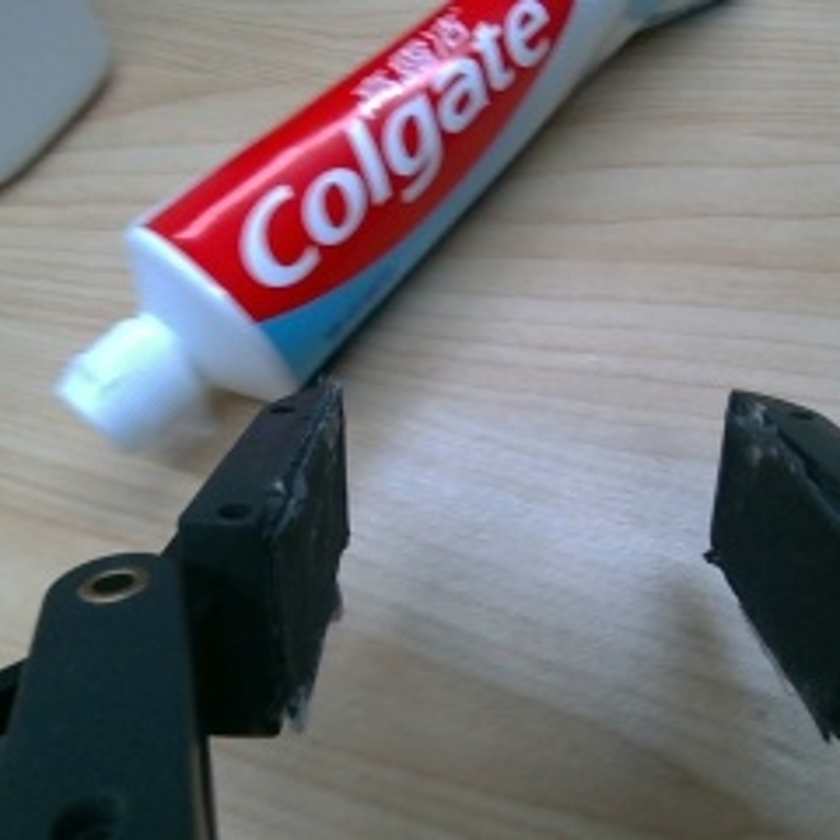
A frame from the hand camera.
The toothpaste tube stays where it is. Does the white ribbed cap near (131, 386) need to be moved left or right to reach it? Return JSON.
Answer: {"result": "right"}
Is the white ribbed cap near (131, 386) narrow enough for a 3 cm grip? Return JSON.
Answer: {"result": true}
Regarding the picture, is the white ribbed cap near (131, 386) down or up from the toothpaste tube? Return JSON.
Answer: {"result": "down"}
